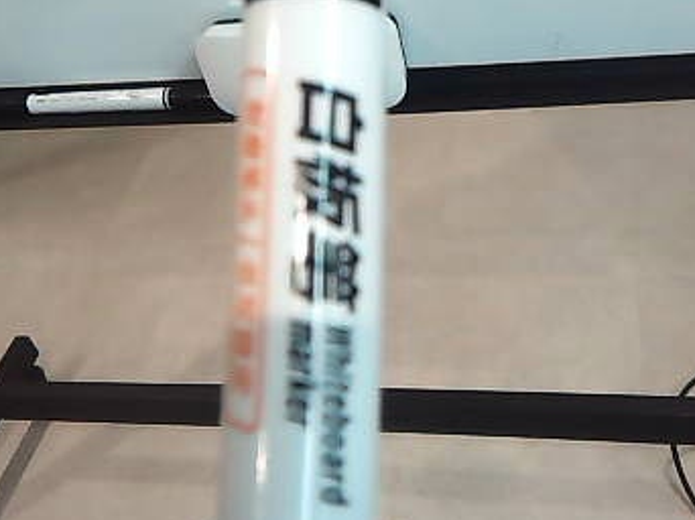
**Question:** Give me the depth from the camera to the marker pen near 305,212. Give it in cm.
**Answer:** 9.2

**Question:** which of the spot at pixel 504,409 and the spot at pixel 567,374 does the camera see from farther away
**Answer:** spot at pixel 567,374

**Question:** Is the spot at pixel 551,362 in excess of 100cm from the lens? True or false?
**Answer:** True.

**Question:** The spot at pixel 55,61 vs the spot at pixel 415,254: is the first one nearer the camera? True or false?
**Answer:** True.

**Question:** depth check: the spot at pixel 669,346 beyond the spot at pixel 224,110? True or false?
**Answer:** True.

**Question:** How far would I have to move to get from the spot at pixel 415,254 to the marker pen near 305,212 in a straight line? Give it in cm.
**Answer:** 136.2

